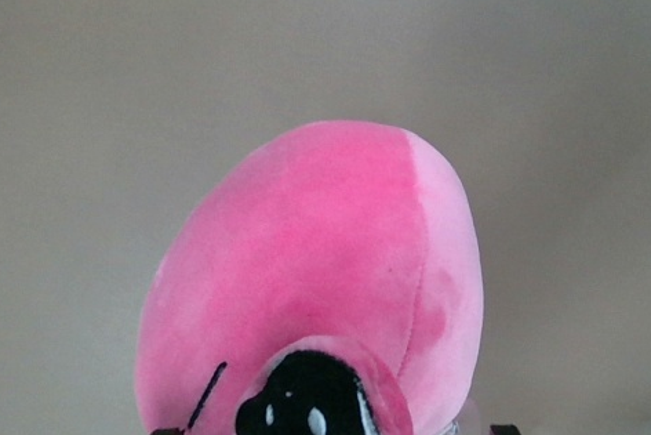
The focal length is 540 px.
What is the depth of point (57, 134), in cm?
57.8
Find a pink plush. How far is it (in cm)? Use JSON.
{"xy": [311, 321], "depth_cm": 17.0}
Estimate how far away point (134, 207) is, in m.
0.61
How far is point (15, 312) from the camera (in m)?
0.67
